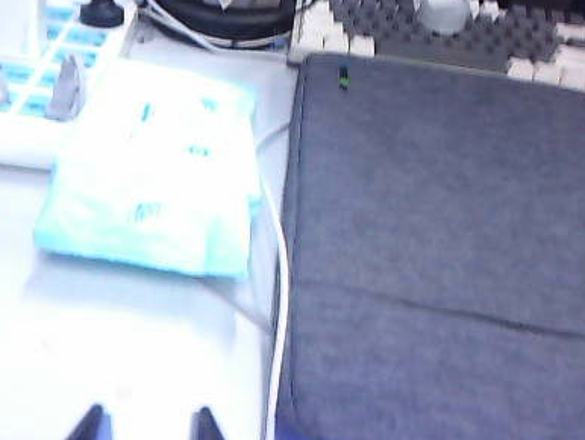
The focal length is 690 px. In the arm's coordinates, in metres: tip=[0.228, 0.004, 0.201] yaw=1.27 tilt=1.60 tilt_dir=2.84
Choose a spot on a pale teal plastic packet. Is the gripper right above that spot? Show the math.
Pale teal plastic packet: pixel (150, 176)
Where the gripper would land: below the image
Gap right in the image ≈ -0.018 m
Gap up in the image ≈ 0.261 m
Image right, in the arm's axes = (cos(yaw), sin(yaw)) = (cos(1.27), sin(1.27)) = (0.296, 0.955)
Image up, in the arm's axes = (-sin(yaw), cos(yaw)) = (-0.955, 0.296)
Move = gap right × image right + gap up × image up = -0.018 × (0.296, 0.955) + 0.261 × (-0.955, 0.296) = (-0.255, 0.060) m
Goal = tip + move = (0.228, 0.004) + (-0.255, 0.060) = (-0.027, 0.064) m
Length of the move = √((-0.255)² + 0.060²) = 0.262 m
Lined up (within 0.02 m)? 0.262 ≥ 0.02, so no
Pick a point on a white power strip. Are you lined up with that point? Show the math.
White power strip: pixel (31, 76)
Where the gripper would land: below the image
Gap right in the image ≈ -0.118 m
Gap up in the image ≈ 0.398 m
Image right, in the arm's axes = (cos(yaw), sin(yaw)) = (cos(1.27), sin(1.27)) = (0.296, 0.955)
Image up, in the arm's axes = (-sin(yaw), cos(yaw)) = (-0.955, 0.296)
Move = gap right × image right + gap up × image up = -0.118 × (0.296, 0.955) + 0.398 × (-0.955, 0.296) = (-0.415, 0.005) m
Goal = tip + move = (0.228, 0.004) + (-0.415, 0.005) = (-0.187, 0.009) m
Length of the move = √((-0.415)² + 0.005²) = 0.415 m
Lined up (within 0.02 m)? 0.415 ≥ 0.02, so no
